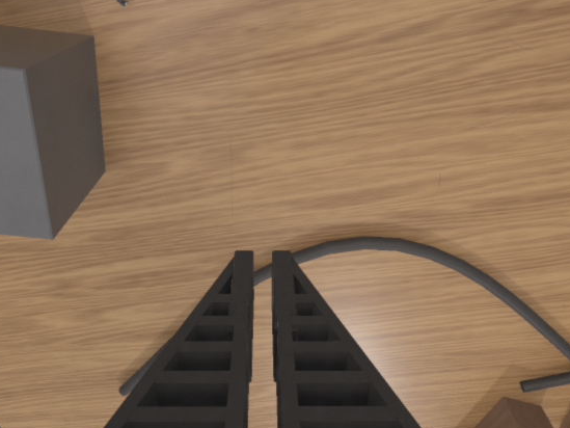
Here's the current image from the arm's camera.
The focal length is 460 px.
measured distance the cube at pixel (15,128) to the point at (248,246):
12cm
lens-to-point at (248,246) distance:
24cm
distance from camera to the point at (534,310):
26cm
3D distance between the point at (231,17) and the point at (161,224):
10cm
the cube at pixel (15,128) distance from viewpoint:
14cm
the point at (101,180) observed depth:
22cm
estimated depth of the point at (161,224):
23cm
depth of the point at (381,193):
22cm
